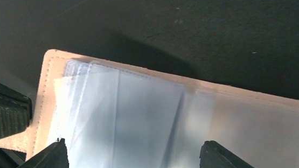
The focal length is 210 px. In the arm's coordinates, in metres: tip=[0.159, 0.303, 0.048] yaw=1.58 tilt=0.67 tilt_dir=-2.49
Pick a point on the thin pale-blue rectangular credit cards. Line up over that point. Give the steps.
Thin pale-blue rectangular credit cards: pixel (119, 127)
Where the gripper would land: (156, 139)
Offset right in the picture ≈ -0.019 m
Offset up in the picture ≈ 0.007 m
Picture right, in the arm's axes = (cos(yaw), sin(yaw)) = (cos(1.58), sin(1.58)) = (-0.009, 1.000)
Picture up, in the arm's axes = (-sin(yaw), cos(yaw)) = (-1.000, -0.009)
Move = offset right · picture right + offset up · picture up = -0.019 · (-0.009, 1.000) + 0.007 · (-1.000, -0.009) = (-0.007, -0.019) m
Target = tip + move = (0.159, 0.303) + (-0.007, -0.019) = (0.152, 0.284) m
Length of the move = √((-0.007)² + (-0.019)²) = 0.02025 m
Already lined up (within 0.02 m)? 0.02025 ≥ 0.02, so no
